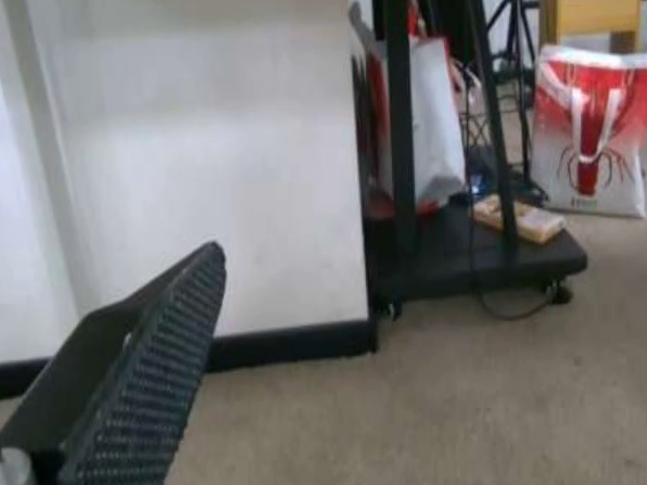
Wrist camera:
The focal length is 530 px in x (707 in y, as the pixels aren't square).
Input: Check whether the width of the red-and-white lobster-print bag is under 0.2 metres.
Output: no
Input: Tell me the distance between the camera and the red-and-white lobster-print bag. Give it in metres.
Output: roughly 1.30 metres
